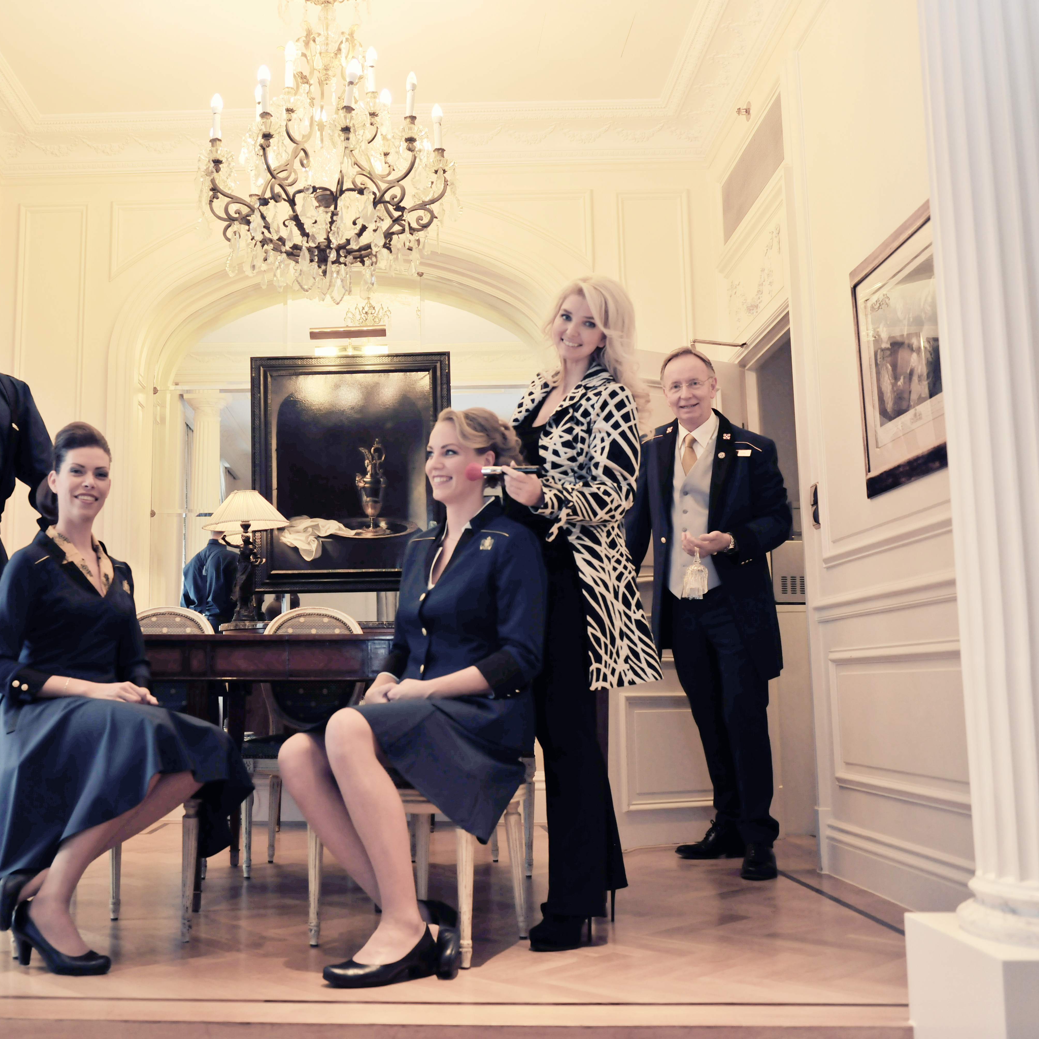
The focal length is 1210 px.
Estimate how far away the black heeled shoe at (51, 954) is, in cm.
282.8
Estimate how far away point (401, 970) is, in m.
2.595
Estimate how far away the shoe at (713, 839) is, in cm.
461.4
